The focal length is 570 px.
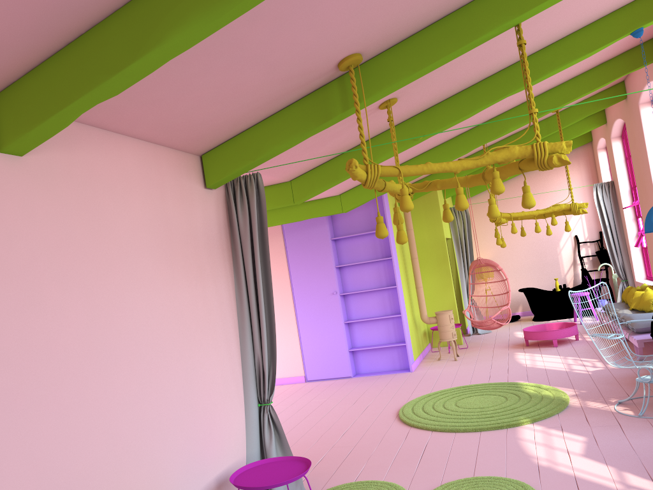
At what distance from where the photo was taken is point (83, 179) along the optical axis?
3.38 metres

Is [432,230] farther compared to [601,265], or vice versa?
[601,265]

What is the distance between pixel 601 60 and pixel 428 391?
4859 mm

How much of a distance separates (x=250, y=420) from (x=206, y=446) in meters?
0.66

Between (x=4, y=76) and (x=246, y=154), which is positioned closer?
(x=4, y=76)

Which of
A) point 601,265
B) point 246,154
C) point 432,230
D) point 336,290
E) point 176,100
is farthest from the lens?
point 601,265

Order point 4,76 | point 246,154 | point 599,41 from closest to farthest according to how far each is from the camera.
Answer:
1. point 4,76
2. point 246,154
3. point 599,41

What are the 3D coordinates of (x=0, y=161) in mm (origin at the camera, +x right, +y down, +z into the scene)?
(-1636, -454, 2842)

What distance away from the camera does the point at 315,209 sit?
8717 mm

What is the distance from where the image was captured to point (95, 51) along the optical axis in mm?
2642

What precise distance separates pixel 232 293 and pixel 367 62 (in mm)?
2209

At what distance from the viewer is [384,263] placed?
945 cm

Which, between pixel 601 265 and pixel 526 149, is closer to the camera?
pixel 526 149

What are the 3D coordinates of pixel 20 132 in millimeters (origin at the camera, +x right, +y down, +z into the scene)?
(-1511, -587, 2788)

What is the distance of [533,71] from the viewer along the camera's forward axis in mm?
5818

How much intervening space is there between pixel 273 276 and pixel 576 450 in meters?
6.01

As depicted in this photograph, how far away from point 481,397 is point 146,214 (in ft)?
15.1

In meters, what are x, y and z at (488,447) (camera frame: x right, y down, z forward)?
(1.47, 1.78, 5.15)

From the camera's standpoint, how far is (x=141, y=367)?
3.62m

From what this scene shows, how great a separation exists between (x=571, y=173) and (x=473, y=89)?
8455 mm

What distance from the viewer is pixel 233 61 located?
137 inches

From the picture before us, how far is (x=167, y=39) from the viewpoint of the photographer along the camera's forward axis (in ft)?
8.30

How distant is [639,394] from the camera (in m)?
6.02
